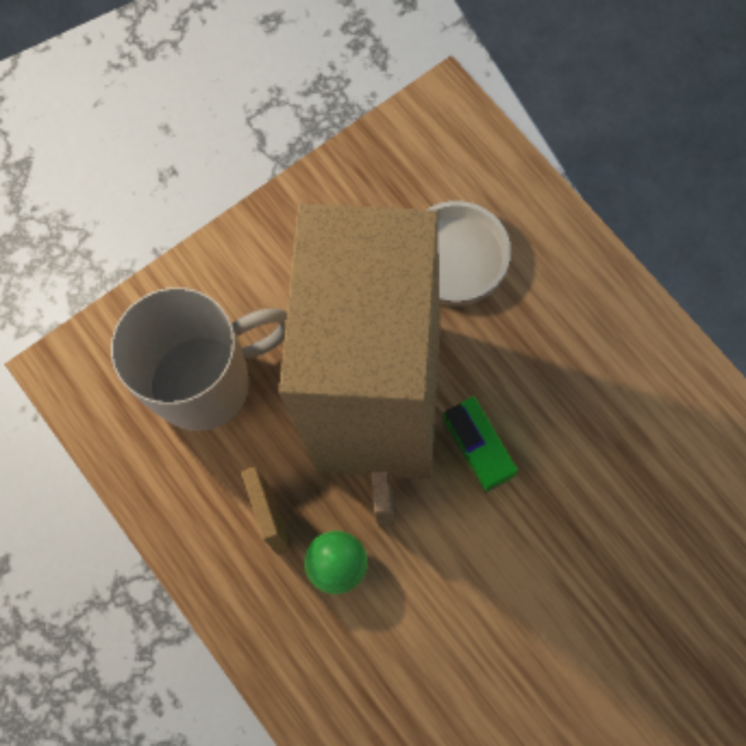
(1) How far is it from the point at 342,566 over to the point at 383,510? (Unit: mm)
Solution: 47
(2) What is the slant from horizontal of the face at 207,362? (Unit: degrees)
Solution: 0
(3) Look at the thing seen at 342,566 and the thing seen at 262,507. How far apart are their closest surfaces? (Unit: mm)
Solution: 14
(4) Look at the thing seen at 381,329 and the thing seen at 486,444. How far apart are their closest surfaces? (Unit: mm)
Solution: 6
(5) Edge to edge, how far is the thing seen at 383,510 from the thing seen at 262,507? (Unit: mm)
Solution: 63
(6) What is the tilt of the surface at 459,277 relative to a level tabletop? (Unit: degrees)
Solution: 0
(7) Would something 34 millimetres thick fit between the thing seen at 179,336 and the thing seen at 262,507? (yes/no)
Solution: yes
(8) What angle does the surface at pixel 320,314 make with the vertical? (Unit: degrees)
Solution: 90
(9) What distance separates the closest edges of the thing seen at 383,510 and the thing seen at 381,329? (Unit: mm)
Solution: 8
